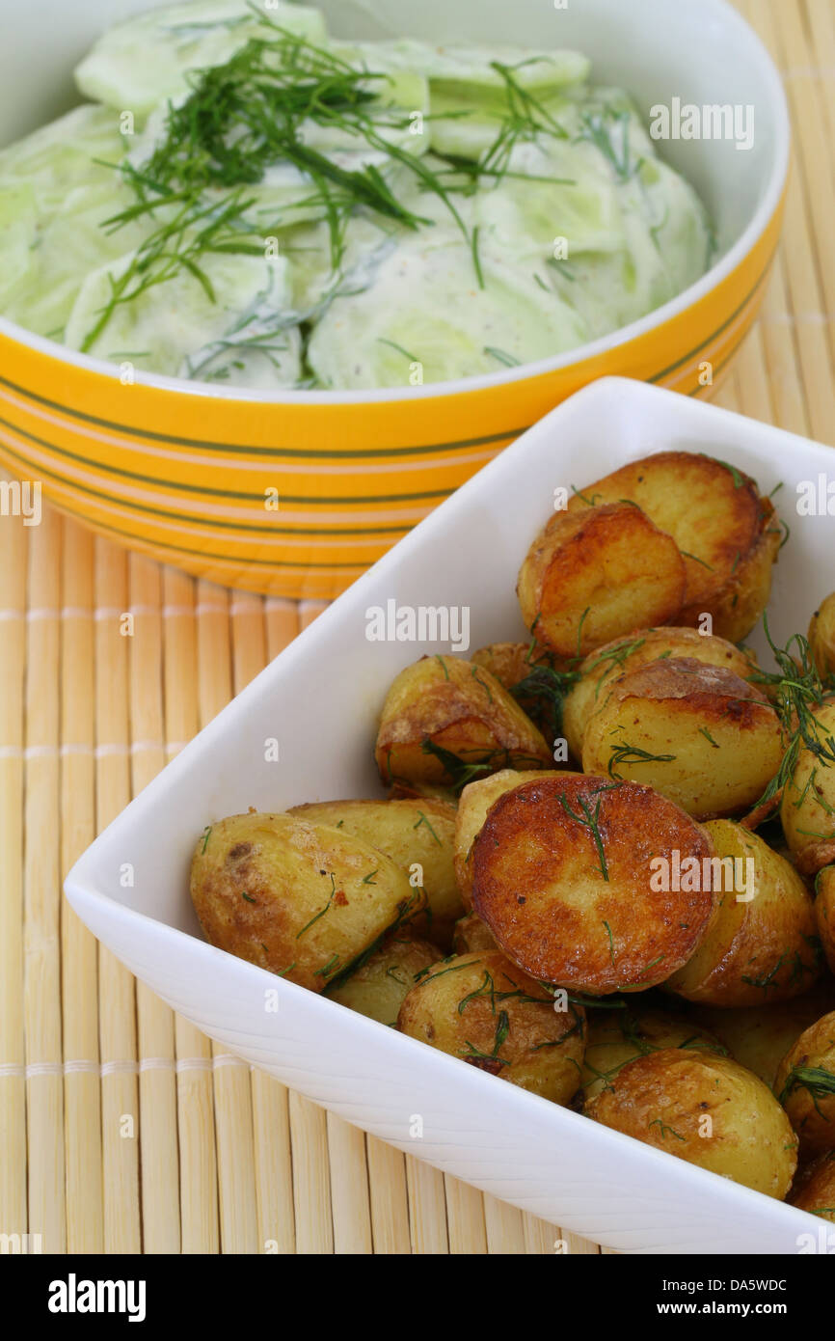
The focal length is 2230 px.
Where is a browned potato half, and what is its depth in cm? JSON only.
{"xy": [590, 881], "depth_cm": 37.8}
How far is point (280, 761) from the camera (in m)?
0.44
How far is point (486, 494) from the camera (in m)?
0.48
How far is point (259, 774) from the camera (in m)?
0.43
